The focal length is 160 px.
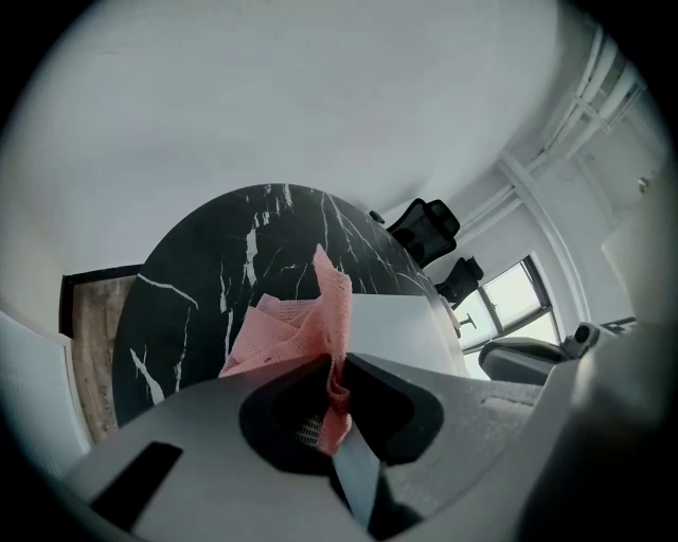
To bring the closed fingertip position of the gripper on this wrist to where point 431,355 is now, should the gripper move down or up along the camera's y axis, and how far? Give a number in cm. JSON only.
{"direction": "down", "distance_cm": 6.1}

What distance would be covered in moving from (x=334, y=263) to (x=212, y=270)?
0.574ft

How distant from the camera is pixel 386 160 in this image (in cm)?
71.3

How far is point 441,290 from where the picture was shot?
1.70 meters

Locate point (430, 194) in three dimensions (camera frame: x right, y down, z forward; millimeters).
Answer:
(846, -724, 1249)

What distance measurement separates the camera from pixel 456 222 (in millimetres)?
1100

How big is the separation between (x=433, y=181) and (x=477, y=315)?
223.7cm

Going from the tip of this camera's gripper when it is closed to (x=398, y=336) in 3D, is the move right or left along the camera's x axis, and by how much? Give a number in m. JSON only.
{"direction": "right", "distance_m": 0.060}

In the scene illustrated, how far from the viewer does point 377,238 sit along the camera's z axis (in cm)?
46.2

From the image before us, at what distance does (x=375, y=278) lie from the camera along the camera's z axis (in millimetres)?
322

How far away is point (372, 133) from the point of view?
0.54 meters

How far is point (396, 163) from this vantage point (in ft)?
2.50

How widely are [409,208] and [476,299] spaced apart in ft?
6.47

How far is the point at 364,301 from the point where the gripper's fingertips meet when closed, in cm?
5.9

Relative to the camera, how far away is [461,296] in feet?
5.85

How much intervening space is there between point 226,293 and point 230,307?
0.01 metres

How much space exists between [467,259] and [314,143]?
2.21 m

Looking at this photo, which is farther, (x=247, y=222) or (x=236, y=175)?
(x=236, y=175)

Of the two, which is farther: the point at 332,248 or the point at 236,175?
the point at 236,175

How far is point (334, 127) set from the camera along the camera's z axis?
456 mm

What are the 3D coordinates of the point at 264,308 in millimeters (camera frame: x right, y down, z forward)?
(-72, 35, 147)

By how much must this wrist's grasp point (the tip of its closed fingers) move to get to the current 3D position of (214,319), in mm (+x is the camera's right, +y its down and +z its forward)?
(-113, -14, 4)

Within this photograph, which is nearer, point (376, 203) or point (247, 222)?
point (247, 222)

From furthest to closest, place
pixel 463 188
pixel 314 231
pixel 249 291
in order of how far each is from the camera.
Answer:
pixel 463 188 → pixel 314 231 → pixel 249 291

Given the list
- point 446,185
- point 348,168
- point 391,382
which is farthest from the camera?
point 446,185

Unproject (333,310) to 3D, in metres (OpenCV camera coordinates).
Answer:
(-0.003, 0.024, 0.100)

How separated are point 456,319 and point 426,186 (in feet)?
4.69
